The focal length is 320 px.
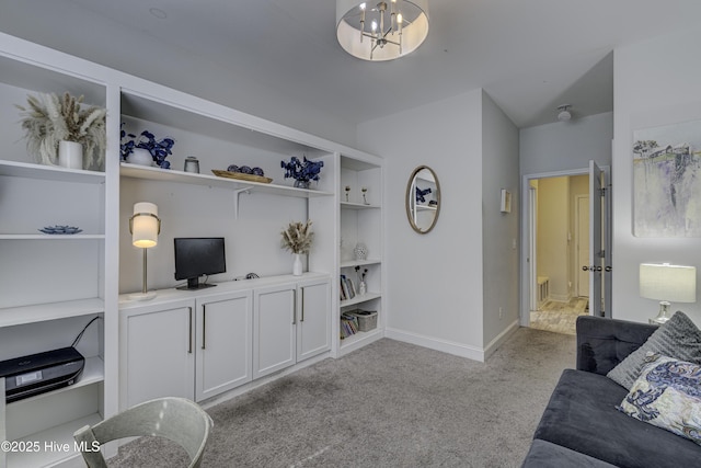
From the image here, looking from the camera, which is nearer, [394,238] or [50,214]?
[50,214]

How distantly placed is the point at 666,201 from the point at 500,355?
201 centimetres

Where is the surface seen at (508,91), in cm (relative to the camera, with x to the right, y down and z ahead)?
(163, -147, 331)

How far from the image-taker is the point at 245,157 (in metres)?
3.05

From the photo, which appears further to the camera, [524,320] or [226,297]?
[524,320]

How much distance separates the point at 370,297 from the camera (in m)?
3.90

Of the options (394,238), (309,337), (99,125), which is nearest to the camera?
(99,125)

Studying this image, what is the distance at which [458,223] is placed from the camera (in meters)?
3.46

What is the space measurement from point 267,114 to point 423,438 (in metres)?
3.09

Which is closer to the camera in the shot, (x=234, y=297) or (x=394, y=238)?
(x=234, y=297)

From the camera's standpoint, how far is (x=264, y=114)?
10.6 ft

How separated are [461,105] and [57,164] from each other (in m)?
3.38

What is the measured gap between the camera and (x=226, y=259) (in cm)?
290

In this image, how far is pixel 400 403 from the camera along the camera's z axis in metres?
2.44

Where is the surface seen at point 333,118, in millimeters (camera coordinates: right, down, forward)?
(-211, -1430, 3996)

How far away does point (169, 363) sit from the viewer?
213cm

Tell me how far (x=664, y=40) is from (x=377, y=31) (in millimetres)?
2181

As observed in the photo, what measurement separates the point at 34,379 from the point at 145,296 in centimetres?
64

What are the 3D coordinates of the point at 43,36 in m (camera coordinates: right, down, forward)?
(-1.92, -1.23, 2.01)

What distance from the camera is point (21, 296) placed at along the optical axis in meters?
1.87

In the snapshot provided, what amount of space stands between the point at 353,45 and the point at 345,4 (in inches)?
17.8

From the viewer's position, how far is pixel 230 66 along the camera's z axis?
113 inches

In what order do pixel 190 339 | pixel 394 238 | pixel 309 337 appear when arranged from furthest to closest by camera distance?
pixel 394 238, pixel 309 337, pixel 190 339
